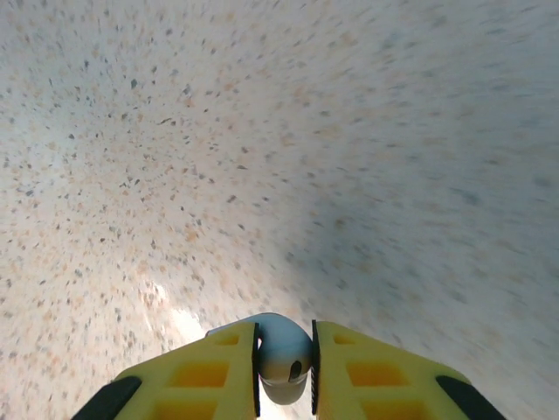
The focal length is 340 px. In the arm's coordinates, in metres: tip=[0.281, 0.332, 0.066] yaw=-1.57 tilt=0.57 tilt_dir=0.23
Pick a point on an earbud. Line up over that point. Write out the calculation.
Earbud: pixel (286, 347)
Spot straight below the gripper: (285, 340)
Offset right in the picture: about 0.002 m
Offset up in the picture: about 0.001 m
Picture right, in the arm's axes = (cos(yaw), sin(yaw)) = (cos(-1.57), sin(-1.57)) = (0.001, -1.000)
Picture up, in the arm's axes = (-sin(yaw), cos(yaw)) = (1.000, 0.001)
Move = offset right * picture right + offset up * picture up = 0.002 * (0.001, -1.000) + 0.001 * (1.000, 0.001) = (0.001, -0.002) m
Target = tip + move = (0.281, 0.332) + (0.001, -0.002) = (0.282, 0.330) m
Length of the move = sqrt(0.001^2 + (-0.002)^2) = 0.002 m
Already lined up (within 0.02 m)? 0.002 < 0.02, so yes
